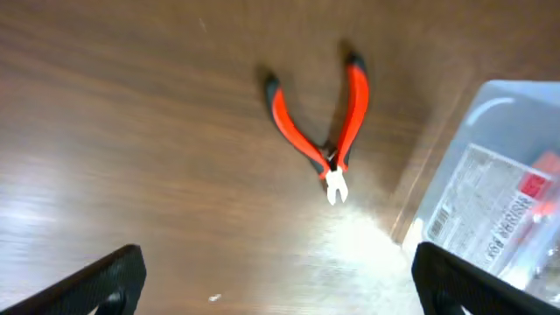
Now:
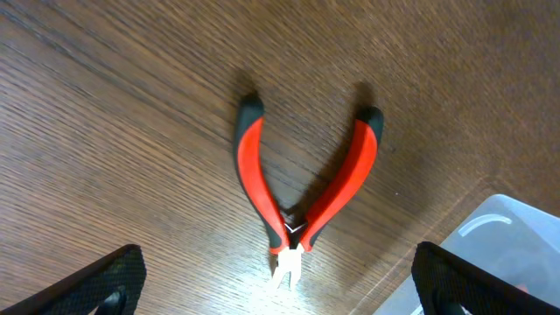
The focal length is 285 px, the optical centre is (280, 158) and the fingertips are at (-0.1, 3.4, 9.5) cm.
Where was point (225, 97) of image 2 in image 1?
[254, 85]
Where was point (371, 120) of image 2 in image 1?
[355, 63]
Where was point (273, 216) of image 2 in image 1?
[313, 153]
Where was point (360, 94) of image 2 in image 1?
[343, 47]
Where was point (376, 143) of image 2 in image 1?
[366, 79]
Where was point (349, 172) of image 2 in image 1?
[353, 105]
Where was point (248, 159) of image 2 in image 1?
[282, 122]
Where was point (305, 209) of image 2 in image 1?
[334, 142]
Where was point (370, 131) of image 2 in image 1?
[357, 72]
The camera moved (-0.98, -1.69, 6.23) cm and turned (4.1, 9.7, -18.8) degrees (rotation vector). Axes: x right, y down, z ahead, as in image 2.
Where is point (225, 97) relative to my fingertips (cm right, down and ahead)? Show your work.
Same point in image 1: (254, 85)
Lens distortion: small
Without the rotation = (254, 85) rotated by (-4.1, -9.7, 18.8) degrees = (228, 92)
Shift in y = 92 - 97 = -5 px, too small to triangulate
Depth by eye ~ 12.5 cm
Right of the camera = (x - centre x) * depth / focal length = (225 - 280) * 12.5 / 285 = -2.4 cm
Down from the camera = (y - centre y) * depth / focal length = (97 - 158) * 12.5 / 285 = -2.7 cm
Offset = (right, down, depth) - fingertips = (-2.4, -2.7, 12.5) - (-0.1, 3.4, 9.5) = (-2.3, -6.1, 3.0) cm
Is that point where the fingertips would close? no
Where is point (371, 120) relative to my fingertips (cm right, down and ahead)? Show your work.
Same point in image 1: (355, 63)
Lens distortion: small
Without the rotation = (355, 63) rotated by (-4.1, -9.7, 18.8) degrees = (327, 108)
Shift in x = 327 - 371 = -44 px
Pixels from centre = 327 - 280 = 47 px
Depth = (focal length * move right - pixels from centre * move ahead) / shift = (285 * (-0.98) - 47 * 6.23) / (-44) = (-279.3 - 292.81) / (-44) = -572.11 / (-44) = 13.0 cm
Right of the camera = (x - centre x) * depth / focal length = (371 - 280) * 13.0 / 285 = 4.2 cm
Down from the camera = (y - centre y) * depth / focal length = (120 - 158) * 13.0 / 285 = -1.7 cm
Offset = (right, down, depth) - fingertips = (4.2, -1.7, 13.0) - (-0.1, 3.4, 9.5) = (4.3, -5.1, 3.5) cm
Is that point where the fingertips would close? no
